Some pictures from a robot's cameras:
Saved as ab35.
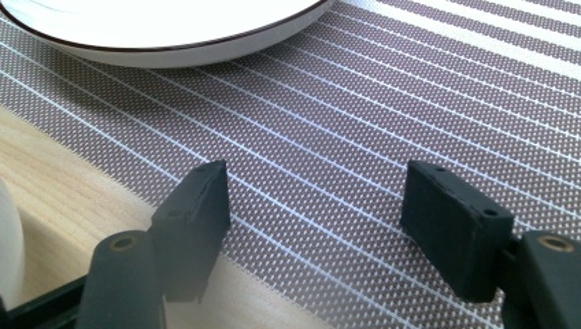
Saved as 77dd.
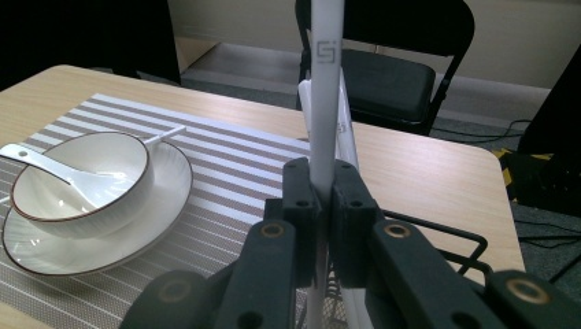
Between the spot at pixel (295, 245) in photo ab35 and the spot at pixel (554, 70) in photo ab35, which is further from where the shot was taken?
spot at pixel (554, 70) in photo ab35
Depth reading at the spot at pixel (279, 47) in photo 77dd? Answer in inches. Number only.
62.4
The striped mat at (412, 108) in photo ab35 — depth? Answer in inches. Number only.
5.2
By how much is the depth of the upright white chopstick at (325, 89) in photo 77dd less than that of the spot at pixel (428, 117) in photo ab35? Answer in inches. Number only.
2.1
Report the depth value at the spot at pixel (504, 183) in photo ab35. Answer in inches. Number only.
4.5
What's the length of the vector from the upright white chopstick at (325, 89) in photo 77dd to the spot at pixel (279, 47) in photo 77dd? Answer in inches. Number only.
63.9
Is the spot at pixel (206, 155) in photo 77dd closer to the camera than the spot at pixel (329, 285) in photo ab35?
Nope
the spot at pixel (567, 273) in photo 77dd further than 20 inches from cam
Yep
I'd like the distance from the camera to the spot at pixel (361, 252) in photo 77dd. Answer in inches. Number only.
3.1
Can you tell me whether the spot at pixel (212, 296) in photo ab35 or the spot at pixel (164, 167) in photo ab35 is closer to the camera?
spot at pixel (212, 296) in photo ab35
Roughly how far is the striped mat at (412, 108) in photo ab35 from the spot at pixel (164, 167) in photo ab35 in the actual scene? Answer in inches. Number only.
4.3
